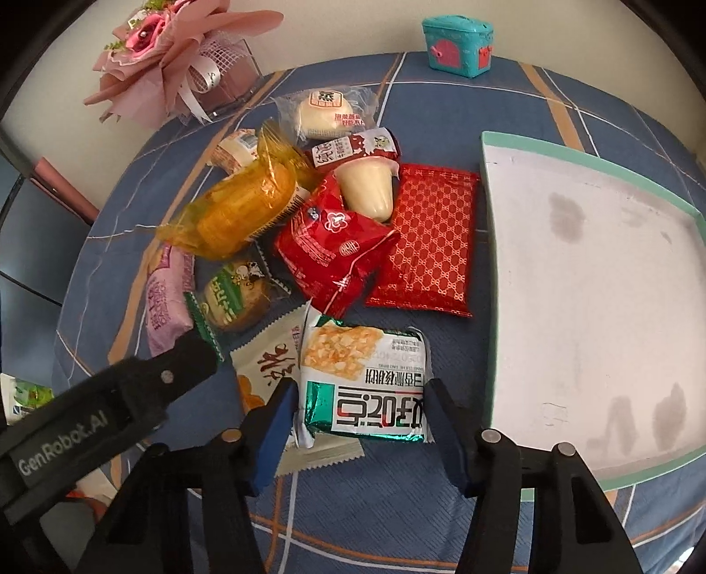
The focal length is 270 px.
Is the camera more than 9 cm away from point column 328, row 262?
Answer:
Yes
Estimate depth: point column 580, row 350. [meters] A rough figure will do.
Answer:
Around 0.12 m
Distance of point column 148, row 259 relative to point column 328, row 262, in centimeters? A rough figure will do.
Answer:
Around 24 cm
